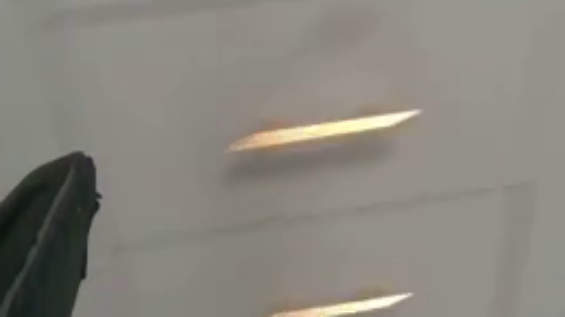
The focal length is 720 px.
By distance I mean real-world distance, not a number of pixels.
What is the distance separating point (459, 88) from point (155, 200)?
0.295 metres

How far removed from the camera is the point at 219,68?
594mm

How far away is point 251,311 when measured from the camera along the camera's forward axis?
30.57 inches

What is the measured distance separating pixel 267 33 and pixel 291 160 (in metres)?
0.130

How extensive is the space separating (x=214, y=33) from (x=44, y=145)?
176mm

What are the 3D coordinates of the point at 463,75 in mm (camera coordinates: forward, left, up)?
(635, -162, 74)

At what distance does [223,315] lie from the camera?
775 millimetres

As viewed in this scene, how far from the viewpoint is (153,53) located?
1.897ft

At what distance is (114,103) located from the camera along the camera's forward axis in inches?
23.62

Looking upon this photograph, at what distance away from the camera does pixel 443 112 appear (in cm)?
65.5

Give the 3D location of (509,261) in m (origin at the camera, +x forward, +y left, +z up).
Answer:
(0.793, -0.257, -0.116)

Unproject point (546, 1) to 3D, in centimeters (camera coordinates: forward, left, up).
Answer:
(60.4, -22.5, 13.4)

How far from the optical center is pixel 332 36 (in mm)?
592

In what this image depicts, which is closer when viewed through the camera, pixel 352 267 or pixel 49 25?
pixel 49 25

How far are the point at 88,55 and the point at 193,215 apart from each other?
7.32 inches

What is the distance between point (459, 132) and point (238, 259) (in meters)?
0.252

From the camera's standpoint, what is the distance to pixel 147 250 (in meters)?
0.701

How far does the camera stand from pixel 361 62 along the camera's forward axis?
2.002ft

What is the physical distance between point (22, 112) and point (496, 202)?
0.464 meters
